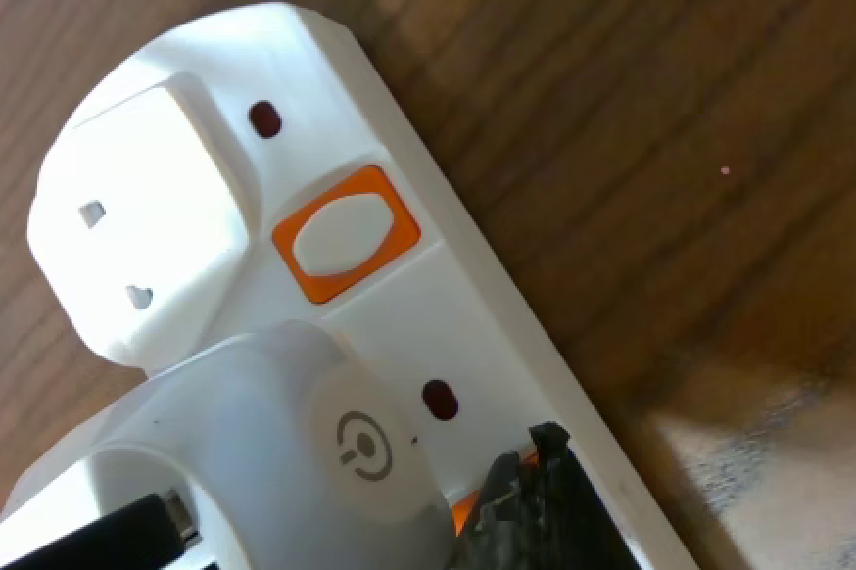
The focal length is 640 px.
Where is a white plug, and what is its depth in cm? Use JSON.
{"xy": [138, 228], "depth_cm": 11.3}
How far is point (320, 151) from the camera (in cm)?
10.6
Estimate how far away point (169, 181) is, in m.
0.108
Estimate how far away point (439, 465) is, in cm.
10.3
